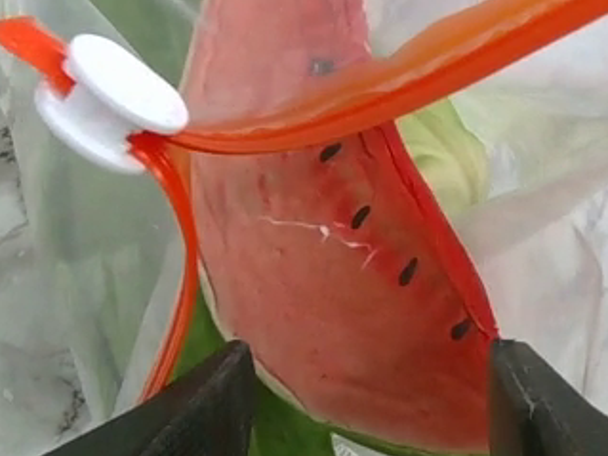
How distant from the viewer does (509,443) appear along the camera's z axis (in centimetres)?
11.3

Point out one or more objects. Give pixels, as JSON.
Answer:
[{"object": "red slice", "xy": [330, 187]}]

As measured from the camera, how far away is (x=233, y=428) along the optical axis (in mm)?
128

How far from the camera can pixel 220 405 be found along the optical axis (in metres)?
0.12

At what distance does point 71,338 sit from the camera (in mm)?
296
